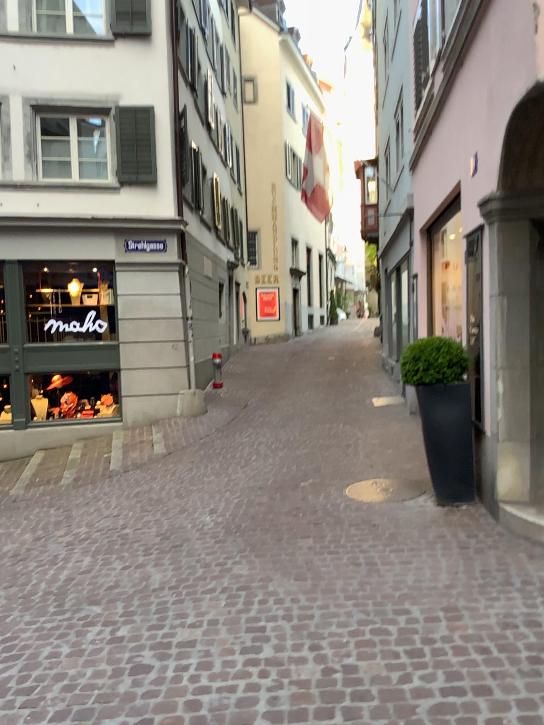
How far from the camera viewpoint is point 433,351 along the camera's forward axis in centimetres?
486

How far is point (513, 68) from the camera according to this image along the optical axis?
15.2 ft

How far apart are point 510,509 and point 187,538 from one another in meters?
2.30

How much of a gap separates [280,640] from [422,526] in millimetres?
1735

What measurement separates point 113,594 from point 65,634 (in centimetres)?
47

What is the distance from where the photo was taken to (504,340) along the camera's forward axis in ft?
13.9

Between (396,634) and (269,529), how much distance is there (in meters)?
1.78

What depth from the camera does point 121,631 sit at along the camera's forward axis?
3047mm

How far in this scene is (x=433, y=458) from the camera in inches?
187

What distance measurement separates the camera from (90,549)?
4406 millimetres

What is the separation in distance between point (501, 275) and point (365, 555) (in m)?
2.14

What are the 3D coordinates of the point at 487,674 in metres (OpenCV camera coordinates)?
(0.85, 1.25, 2.35)

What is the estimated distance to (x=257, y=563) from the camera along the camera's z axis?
3.77m

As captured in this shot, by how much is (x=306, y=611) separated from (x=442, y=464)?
83.3 inches

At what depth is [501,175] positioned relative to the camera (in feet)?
13.5

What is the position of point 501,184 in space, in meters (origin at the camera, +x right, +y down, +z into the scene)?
(1.59, -1.18, 4.14)

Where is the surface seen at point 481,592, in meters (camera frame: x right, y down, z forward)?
(1.09, 1.23, 3.10)

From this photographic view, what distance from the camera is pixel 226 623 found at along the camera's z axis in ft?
9.85
